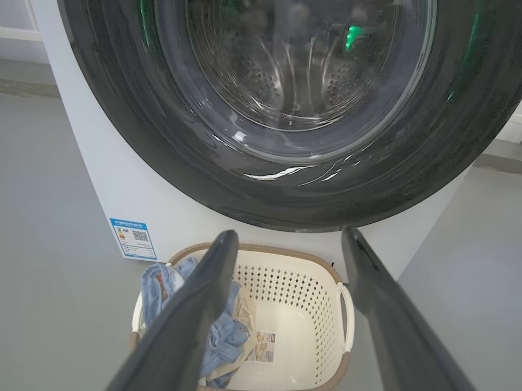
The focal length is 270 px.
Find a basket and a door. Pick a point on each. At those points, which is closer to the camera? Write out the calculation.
Basket: at (298, 271), depth ≈ 47.7 cm
Door: at (167, 163), depth ≈ 35.9 cm
Depths: 35.9 < 47.7
Answer: door
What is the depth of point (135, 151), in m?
0.354
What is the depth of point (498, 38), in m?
0.246
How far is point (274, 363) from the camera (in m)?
0.437
